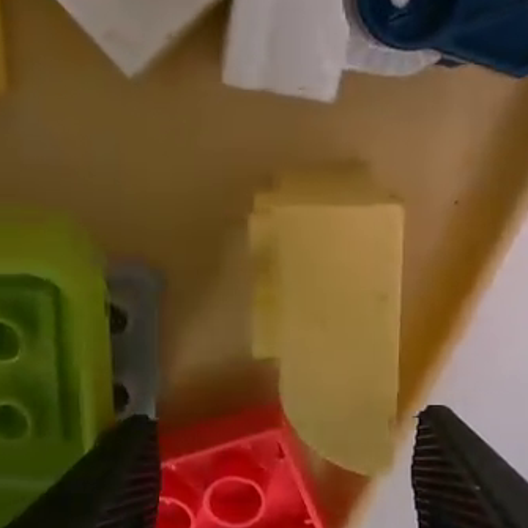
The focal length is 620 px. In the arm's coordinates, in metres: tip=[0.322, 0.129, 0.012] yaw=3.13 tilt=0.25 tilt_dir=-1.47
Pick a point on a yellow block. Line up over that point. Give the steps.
Yellow block: pixel (323, 230)
Where the gripper would land: (290, 423)
Gap right in the picture ≈ 0.005 m
Gap up in the picture ≈ 0.033 m
Picture right, in the arm's axes = (cos(yaw), sin(yaw)) = (cos(3.13), sin(3.13)) = (-1.000, 0.012)
Picture up, in the arm's axes = (-sin(yaw), cos(yaw)) = (-0.012, -1.000)
Move = gap right × picture right + gap up × picture up = 0.005 × (-1.000, 0.012) + 0.033 × (-0.012, -1.000) = (-0.005, -0.033) m
Target = tip + move = (0.322, 0.129) + (-0.005, -0.033) = (0.317, 0.096) m
Length of the move = √((-0.005)² + (-0.033)²) = 0.033 m
Lined up before the move (within 0.02 m)? 0.033 ≥ 0.02, so no
